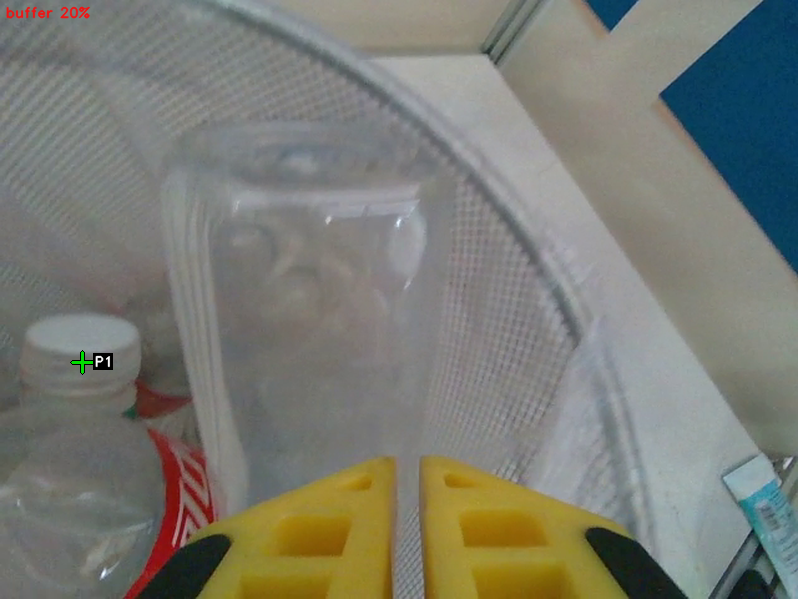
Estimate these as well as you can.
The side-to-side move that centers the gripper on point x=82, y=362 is 0.115m to the left.
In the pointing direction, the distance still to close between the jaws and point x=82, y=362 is 0.075m.
